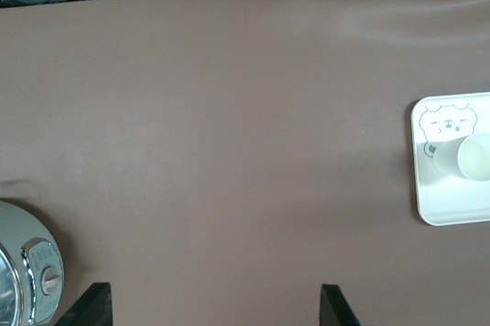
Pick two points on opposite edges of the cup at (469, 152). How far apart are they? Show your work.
True span ≈ 6.7 cm
Edge pixels: (469, 135), (469, 179)
Apparent span = 179 - 135 = 44 px
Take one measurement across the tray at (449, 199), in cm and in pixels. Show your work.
True span ≈ 22.2 cm
Edge pixels: (468, 94), (477, 221)
Apparent span = √((477 - 468)² + (221 - 94)²) = 127 px
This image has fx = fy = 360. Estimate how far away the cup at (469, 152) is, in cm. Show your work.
Distance = focal length × true span / apparent span = 360 × 6.7 / 44 = 54.8 cm
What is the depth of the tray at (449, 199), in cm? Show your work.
Distance = focal length × true span / apparent span = 360 × 22.2 / 127 = 62.9 cm
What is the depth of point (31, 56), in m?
0.59
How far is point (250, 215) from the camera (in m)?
0.61
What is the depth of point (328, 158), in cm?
60.9
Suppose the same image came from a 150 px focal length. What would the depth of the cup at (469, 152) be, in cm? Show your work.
Distance = focal length × true span / apparent span = 150 × 6.7 / 44 = 22.8 cm
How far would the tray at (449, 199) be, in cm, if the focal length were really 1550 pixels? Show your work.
Distance = focal length × true span / apparent span = 1550 × 22.2 / 127 = 270.9 cm
